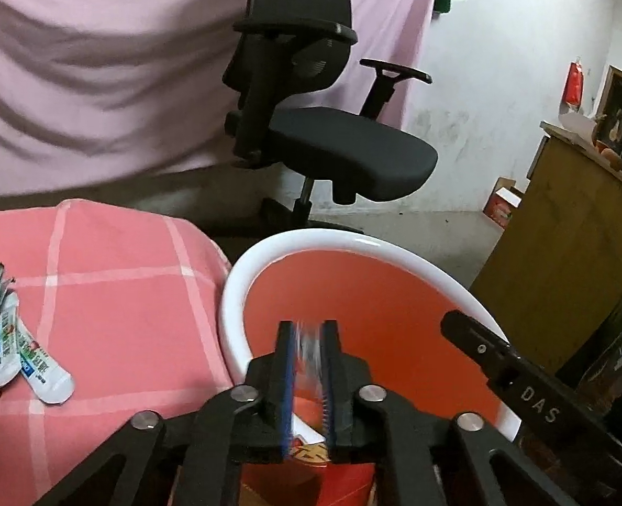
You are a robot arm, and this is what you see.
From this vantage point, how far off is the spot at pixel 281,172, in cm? About 116.1 cm.
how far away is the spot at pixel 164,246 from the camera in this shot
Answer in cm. About 23.6 cm.
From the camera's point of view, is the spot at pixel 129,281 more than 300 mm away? Nope.
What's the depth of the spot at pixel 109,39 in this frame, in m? About 0.554 m.
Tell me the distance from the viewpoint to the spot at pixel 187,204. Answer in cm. About 104.9 cm.
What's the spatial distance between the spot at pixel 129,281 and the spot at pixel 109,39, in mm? About 763 mm.
